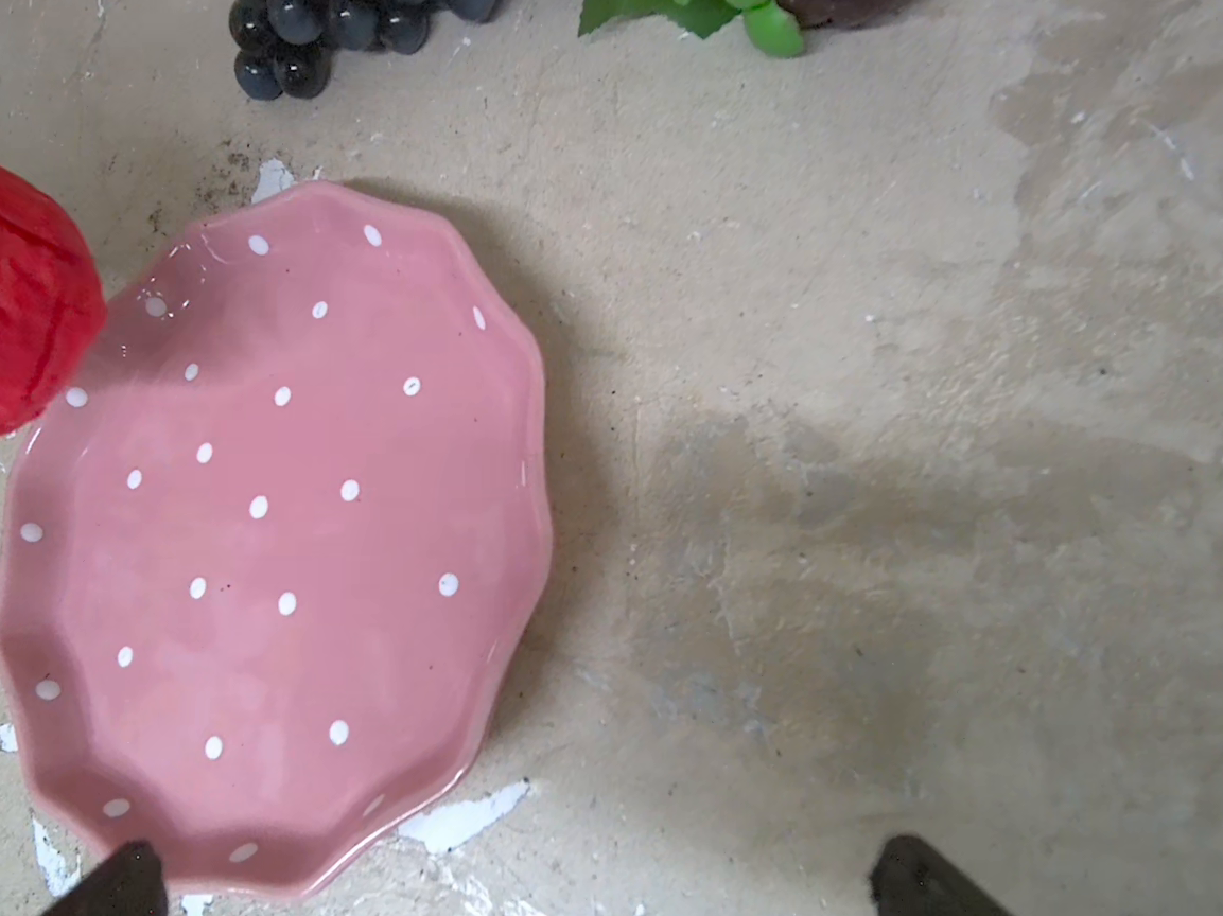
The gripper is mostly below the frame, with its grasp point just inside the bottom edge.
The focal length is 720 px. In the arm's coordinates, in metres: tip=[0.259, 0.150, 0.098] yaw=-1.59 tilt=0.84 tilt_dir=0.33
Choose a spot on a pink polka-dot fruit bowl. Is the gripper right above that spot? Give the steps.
Pink polka-dot fruit bowl: pixel (278, 551)
Spot straight below the gripper: (643, 815)
Offset right in the picture: about -0.105 m
Offset up in the picture: about 0.066 m
Picture right, in the arm's axes = (cos(yaw), sin(yaw)) = (cos(-1.59), sin(-1.59)) = (-0.019, -1.000)
Picture up, in the arm's axes = (-sin(yaw), cos(yaw)) = (1.000, -0.019)
Move = offset right * picture right + offset up * picture up = -0.105 * (-0.019, -1.000) + 0.066 * (1.000, -0.019) = (0.068, 0.104) m
New position = tip + move = (0.259, 0.150) + (0.068, 0.104) = (0.327, 0.254) m
Length of the move = sqrt(0.068^2 + 0.104^2) = 0.124 m
Lined up (within 0.02 m)? 0.124 >= 0.02, so no
